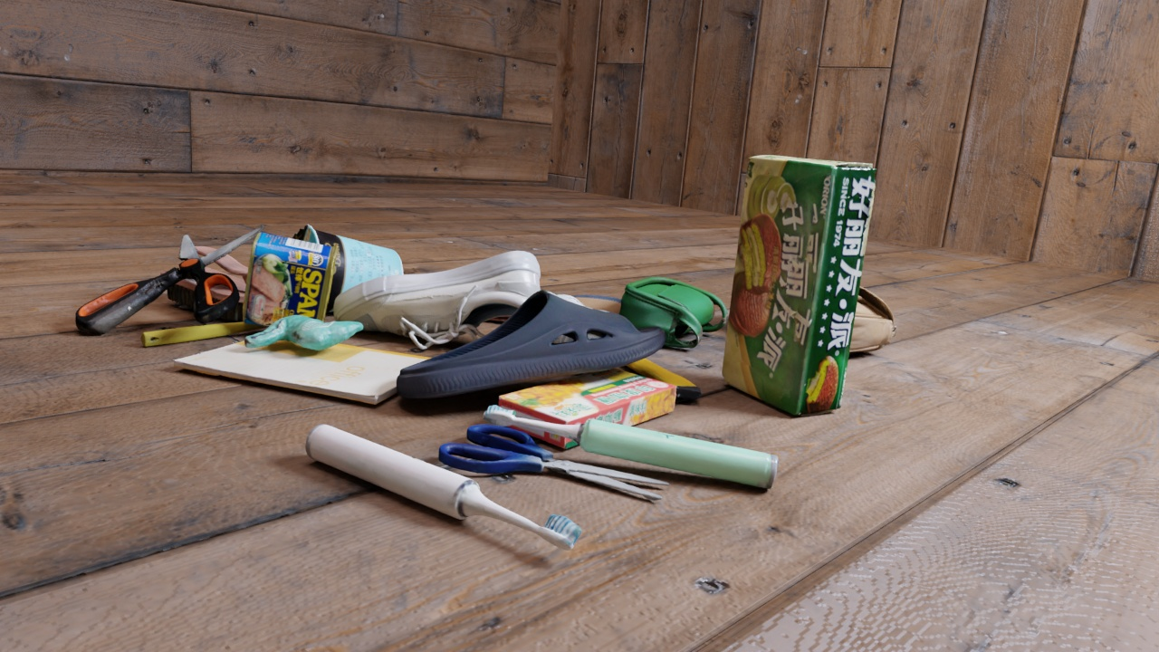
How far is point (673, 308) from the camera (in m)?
1.021
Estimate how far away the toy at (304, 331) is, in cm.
83.1
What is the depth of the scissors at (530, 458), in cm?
62.1
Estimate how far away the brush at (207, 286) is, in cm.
97.5
